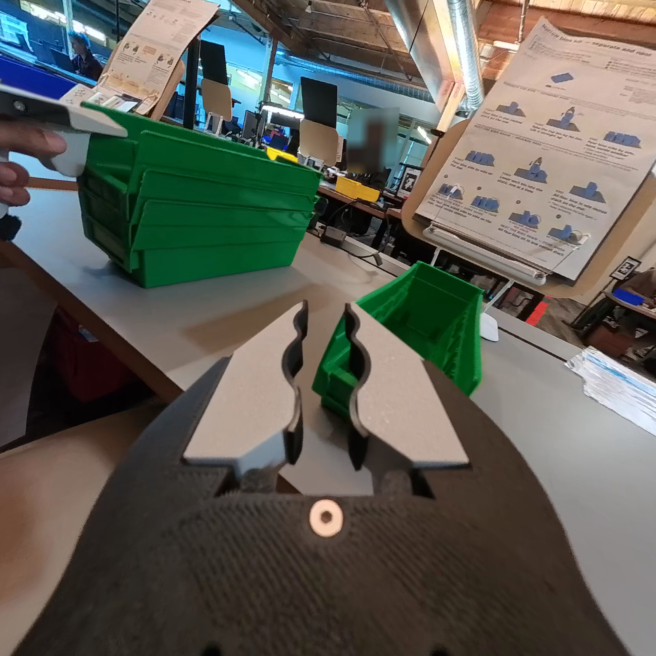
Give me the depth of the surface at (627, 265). Approx. 3.767m.
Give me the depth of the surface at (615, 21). Approx. 3.464m.
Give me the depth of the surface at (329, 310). Approx. 0.424m.
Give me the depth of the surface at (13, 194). Approx. 0.239m.
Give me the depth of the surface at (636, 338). Approx. 3.497m.
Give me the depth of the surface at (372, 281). Approx. 0.611m.
